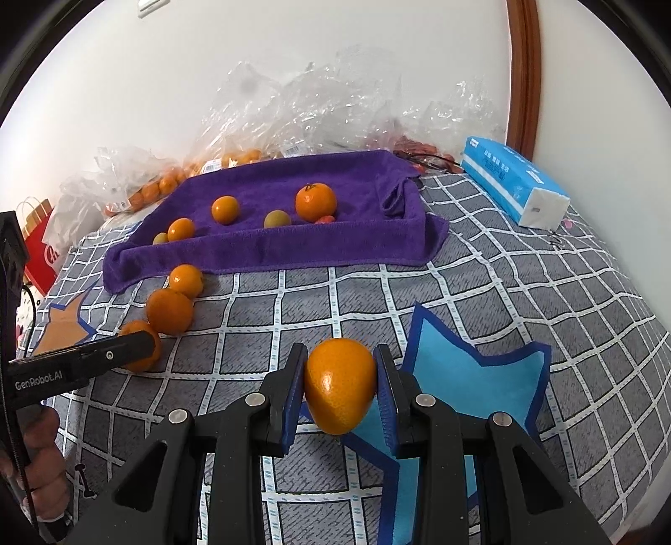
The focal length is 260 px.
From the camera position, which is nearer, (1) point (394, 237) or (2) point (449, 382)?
(2) point (449, 382)

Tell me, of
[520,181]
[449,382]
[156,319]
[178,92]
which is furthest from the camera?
[178,92]

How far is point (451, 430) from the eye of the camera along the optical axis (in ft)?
0.199

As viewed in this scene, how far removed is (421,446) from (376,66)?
37.3 cm

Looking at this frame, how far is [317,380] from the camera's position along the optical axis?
96 millimetres

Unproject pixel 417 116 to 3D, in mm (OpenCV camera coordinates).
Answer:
(148, -324, 403)

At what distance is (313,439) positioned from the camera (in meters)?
0.114

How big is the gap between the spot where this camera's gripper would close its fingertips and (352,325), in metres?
0.045

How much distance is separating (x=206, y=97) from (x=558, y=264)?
2.118ft

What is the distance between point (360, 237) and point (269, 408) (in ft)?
0.513

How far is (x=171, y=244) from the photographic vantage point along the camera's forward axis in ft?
0.680

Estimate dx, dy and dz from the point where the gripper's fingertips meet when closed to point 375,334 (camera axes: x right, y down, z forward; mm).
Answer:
(22, -4, 39)

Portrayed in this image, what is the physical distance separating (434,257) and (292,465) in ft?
0.631

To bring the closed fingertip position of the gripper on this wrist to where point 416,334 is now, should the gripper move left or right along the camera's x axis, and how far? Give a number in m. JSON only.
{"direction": "right", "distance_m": 0.049}

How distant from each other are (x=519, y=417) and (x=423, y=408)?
0.093 meters

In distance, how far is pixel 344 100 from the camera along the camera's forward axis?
306 millimetres

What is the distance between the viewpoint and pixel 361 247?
208 mm

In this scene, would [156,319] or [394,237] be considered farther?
[394,237]

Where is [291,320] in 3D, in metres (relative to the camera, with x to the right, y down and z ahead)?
(-0.035, 0.025, 0.183)

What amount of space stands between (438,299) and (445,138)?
0.362 m

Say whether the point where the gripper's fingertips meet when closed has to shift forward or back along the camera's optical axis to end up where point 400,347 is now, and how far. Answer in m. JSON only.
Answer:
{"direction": "forward", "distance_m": 0.030}

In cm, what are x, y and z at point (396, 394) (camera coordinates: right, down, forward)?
(1.9, 3.6, 8.0)

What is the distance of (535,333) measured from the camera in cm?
13.4

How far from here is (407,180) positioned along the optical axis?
25.3 centimetres

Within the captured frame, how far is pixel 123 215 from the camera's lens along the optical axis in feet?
1.273

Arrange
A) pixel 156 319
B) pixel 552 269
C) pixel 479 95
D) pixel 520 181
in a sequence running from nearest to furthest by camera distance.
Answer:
pixel 156 319, pixel 552 269, pixel 520 181, pixel 479 95

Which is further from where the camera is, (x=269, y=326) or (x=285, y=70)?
(x=285, y=70)
